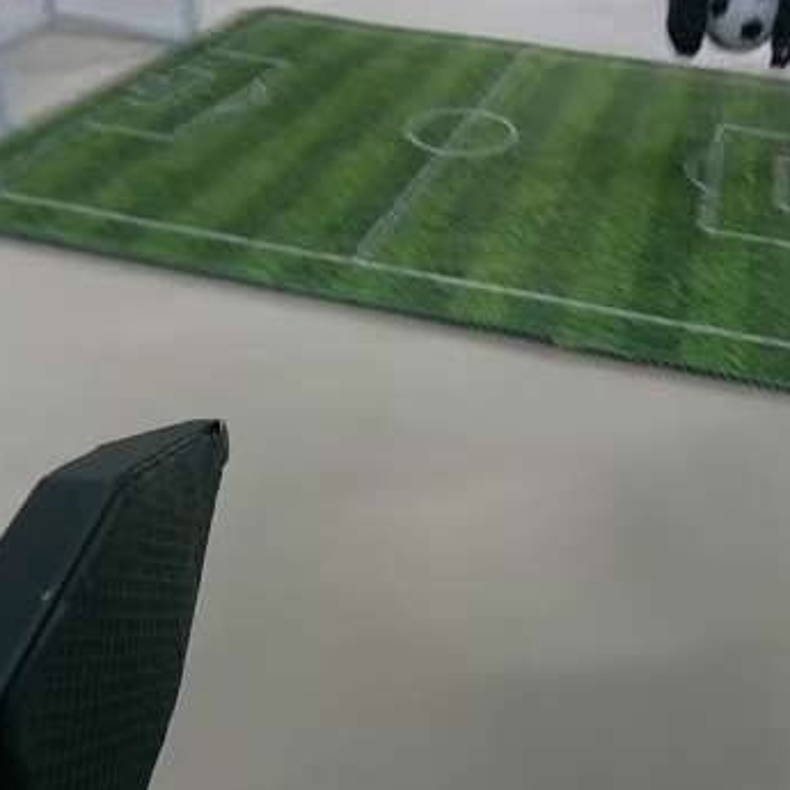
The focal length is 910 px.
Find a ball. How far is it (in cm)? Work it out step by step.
Pixel: (740, 8)
Endpoints: (711, 2), (774, 14)
Apparent span = √((774 − 711)² + (14 − 2)²) = 64 px
Actual span ≈ 2.0 cm
Distance from the camera = focal length × actual span / apparent span = 910 × 2.0 / 64 = 28.4 cm
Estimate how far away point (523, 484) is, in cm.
15.3
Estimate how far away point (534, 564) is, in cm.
13.8
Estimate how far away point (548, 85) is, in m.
0.311
